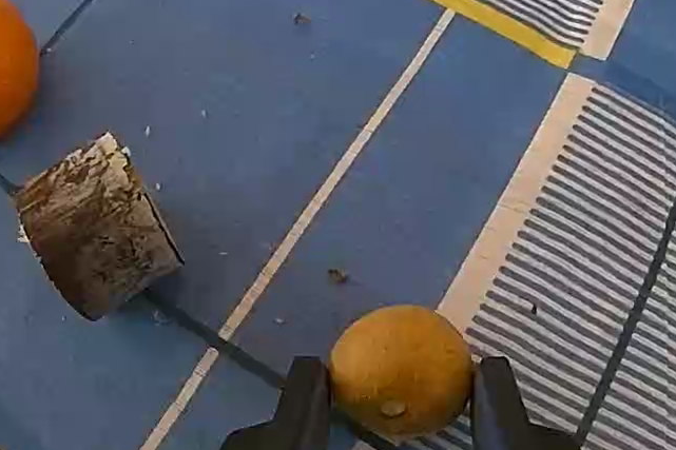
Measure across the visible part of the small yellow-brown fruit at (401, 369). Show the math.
True size ≈ 2.6 cm
Edges: (392, 305), (411, 438)
Size in the image = √((411 - 392)² + (438 - 305)²) = 134 px
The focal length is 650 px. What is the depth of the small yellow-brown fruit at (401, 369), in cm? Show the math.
Distance from the camera = focal length × true size / size in the image = 650 × 2.6 / 134 = 12.6 cm
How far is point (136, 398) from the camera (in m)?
0.13
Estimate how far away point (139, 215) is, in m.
0.12
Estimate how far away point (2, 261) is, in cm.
13.8
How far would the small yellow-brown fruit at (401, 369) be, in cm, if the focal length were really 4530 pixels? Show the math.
Distance from the camera = focal length × true size / size in the image = 4530 × 2.6 / 134 = 87.9 cm
